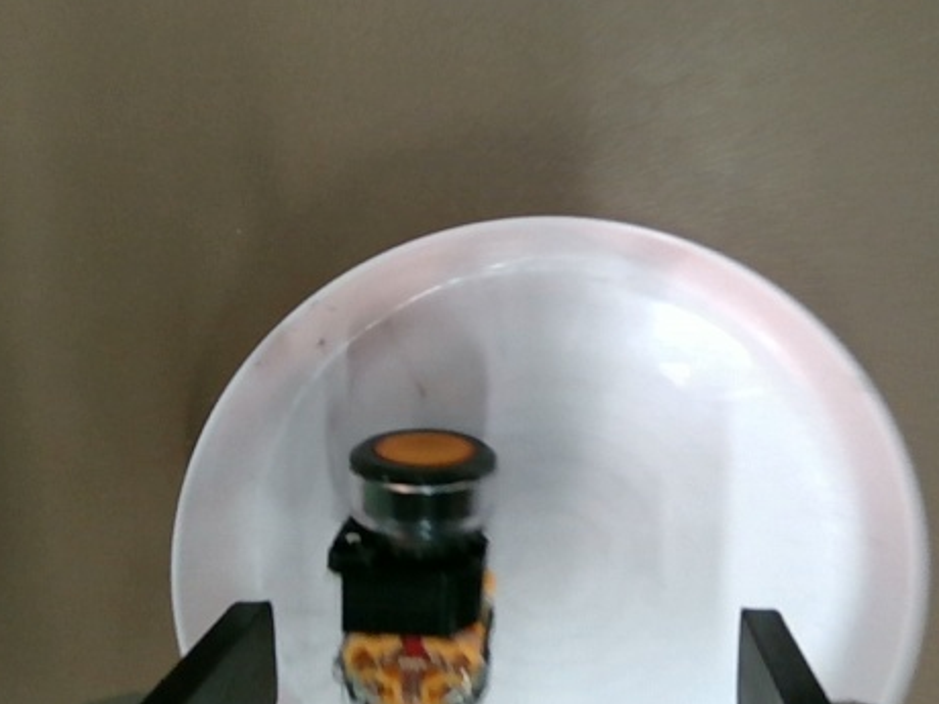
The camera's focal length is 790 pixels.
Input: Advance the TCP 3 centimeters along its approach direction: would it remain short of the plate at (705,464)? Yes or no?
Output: Yes
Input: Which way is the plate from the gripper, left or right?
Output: right
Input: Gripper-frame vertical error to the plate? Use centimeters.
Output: up: 2
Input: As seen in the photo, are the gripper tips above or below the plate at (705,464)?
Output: Below
